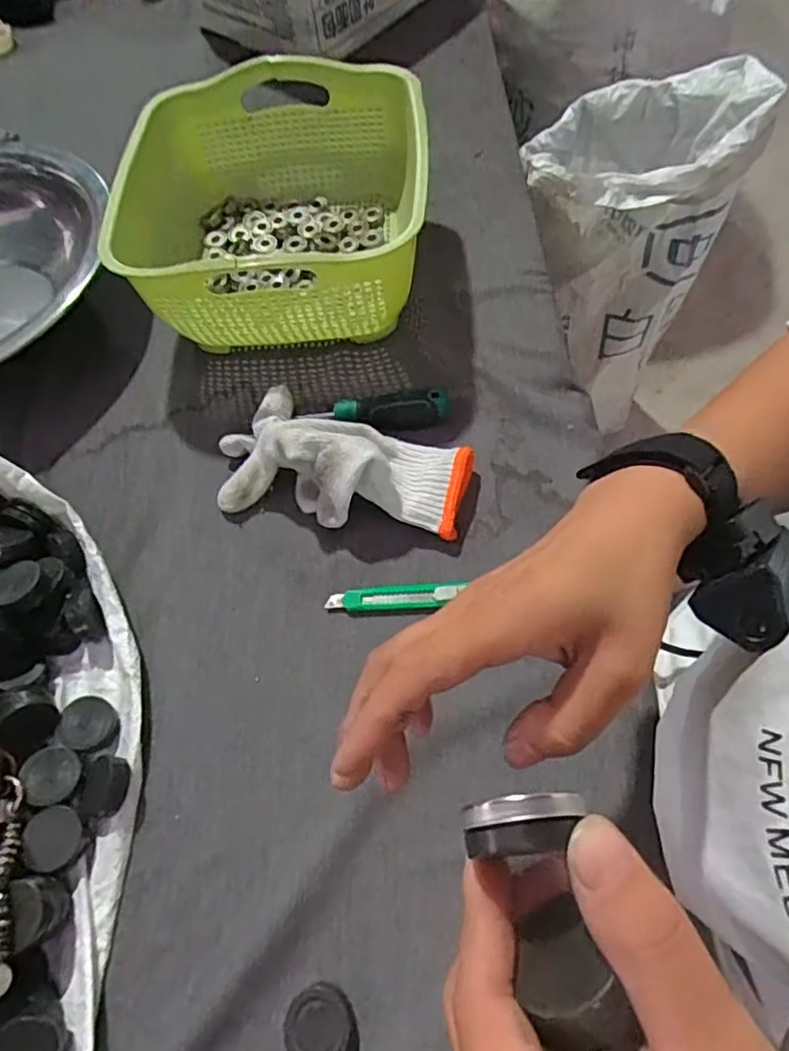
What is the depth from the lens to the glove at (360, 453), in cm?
43.8
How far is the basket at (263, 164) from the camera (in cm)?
51.1
